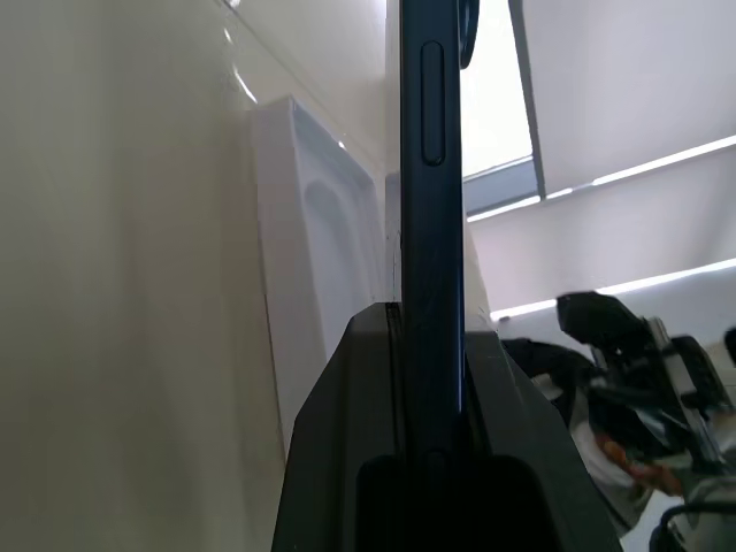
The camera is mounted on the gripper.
Q: Distance from camera to the surface at (220, 359): does it exceed 7.7cm? (Y/N)
A: Y
Q: Checking: how far is the phone at (431, 173) from my camera right now? Use a full sentence. It may not be in the frame, in which case answer "missing".
A: Measured from the camera, the phone at (431, 173) is 6.7cm away.
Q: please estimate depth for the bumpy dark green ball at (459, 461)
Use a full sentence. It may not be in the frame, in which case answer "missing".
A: missing
